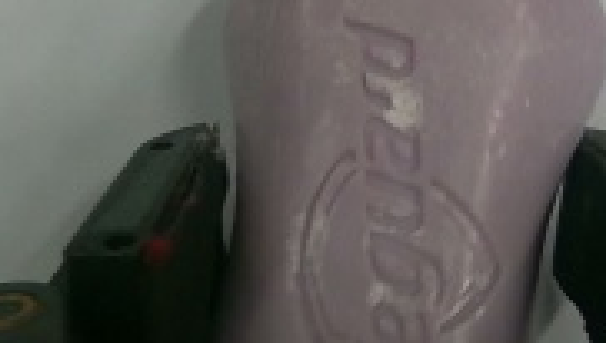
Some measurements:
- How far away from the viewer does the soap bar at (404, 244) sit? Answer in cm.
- 7.8 cm
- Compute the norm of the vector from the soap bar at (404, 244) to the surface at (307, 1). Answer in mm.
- 29 mm
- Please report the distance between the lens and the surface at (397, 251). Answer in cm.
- 7.8 cm
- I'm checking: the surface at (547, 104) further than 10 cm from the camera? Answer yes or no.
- No
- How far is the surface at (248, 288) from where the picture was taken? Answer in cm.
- 8.2 cm
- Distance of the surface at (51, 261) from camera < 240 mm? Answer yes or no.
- Yes
